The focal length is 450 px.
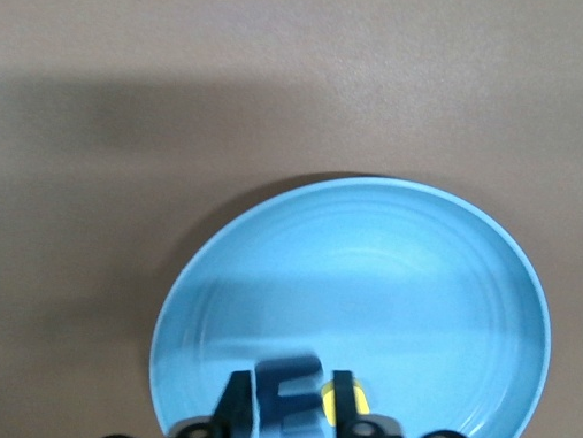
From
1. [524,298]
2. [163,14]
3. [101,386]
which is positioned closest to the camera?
[163,14]

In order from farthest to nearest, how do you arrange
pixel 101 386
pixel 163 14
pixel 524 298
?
pixel 101 386, pixel 524 298, pixel 163 14

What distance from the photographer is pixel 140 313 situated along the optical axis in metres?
0.226

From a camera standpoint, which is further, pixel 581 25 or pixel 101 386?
pixel 101 386

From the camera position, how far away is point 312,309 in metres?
0.225

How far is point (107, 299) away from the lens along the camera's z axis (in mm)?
224

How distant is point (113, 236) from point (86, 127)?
5.1 cm

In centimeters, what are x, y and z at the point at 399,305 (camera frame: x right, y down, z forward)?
(5.6, 4.5, 22.7)

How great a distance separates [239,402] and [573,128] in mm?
199

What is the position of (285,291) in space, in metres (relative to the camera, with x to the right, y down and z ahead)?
(-0.003, 0.036, 0.222)

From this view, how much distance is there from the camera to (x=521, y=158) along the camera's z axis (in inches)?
8.39

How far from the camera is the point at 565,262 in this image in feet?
0.749

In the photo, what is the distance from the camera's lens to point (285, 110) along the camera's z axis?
0.669ft

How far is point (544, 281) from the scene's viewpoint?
0.231 meters

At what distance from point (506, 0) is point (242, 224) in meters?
0.155

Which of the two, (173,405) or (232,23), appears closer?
(232,23)

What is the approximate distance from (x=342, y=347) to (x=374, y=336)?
0.059 ft

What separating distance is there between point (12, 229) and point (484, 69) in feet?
0.759

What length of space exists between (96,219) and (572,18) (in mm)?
240

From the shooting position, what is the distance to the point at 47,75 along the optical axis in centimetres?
19.7

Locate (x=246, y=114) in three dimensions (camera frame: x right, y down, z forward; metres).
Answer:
(-0.020, -0.047, 0.204)

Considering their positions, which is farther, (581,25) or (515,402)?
(515,402)

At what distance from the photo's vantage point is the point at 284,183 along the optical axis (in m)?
0.212
